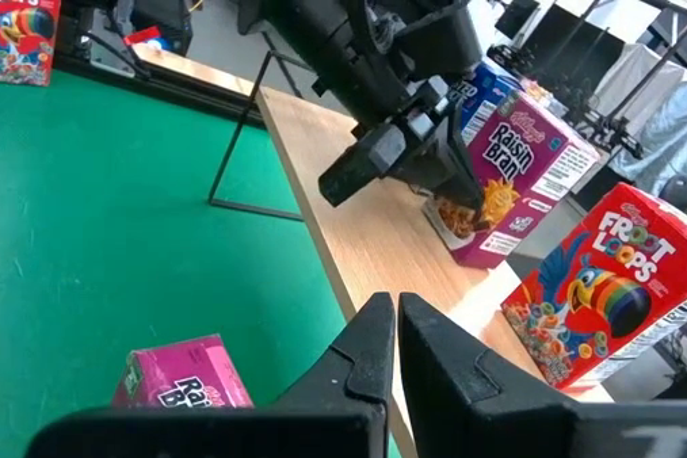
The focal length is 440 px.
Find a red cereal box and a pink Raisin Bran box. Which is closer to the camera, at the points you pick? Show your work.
Red cereal box: pixel (640, 270), depth: about 24.8 cm
Pink Raisin Bran box: pixel (531, 156), depth: about 30.6 cm
Comparison: 24.8 < 30.6
Closer to the camera: red cereal box
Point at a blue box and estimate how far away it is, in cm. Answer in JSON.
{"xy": [483, 90], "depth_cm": 35.7}
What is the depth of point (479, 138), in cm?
34.4
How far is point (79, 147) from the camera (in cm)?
44.7
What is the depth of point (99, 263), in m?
0.36
